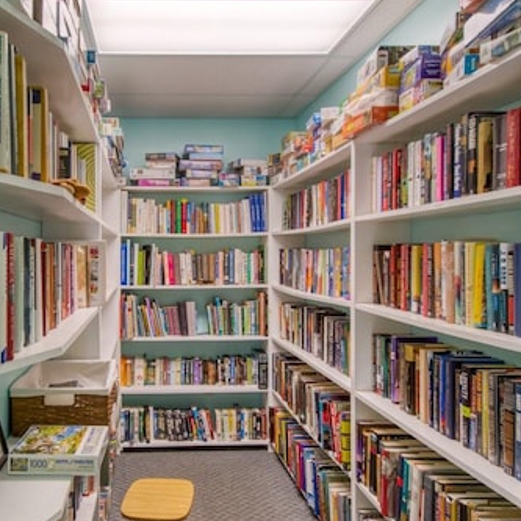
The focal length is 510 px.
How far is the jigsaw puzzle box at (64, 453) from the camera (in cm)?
145.9
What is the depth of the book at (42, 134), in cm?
130.4
